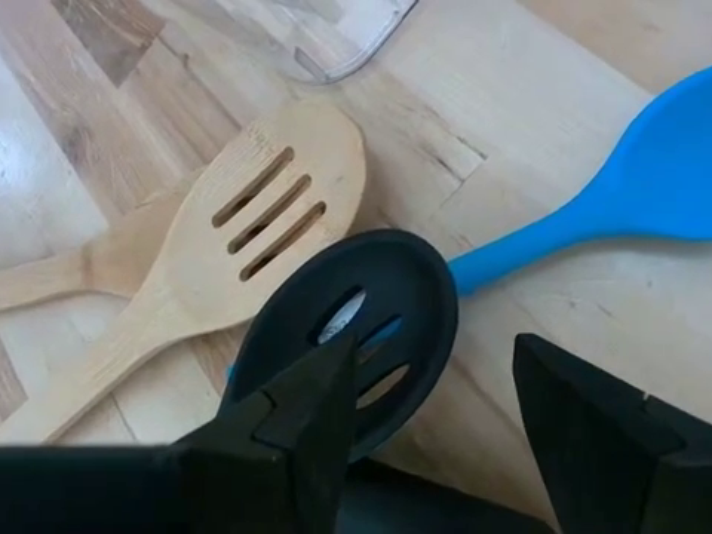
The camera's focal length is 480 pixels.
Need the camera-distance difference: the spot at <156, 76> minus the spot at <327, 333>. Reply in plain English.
Along the optical axis, the spot at <156, 76> is offset behind the spot at <327, 333> by 8.4 centimetres.

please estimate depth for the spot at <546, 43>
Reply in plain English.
The distance from the camera to the spot at <546, 43> is 14.8 centimetres.

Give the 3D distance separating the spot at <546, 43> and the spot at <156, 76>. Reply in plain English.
Going straight from the spot at <546, 43> to the spot at <156, 76> covers 17.2 centimetres.

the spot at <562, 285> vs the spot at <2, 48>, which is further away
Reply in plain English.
Checking the spot at <562, 285> against the spot at <2, 48>, the farther from the camera turns out to be the spot at <2, 48>.

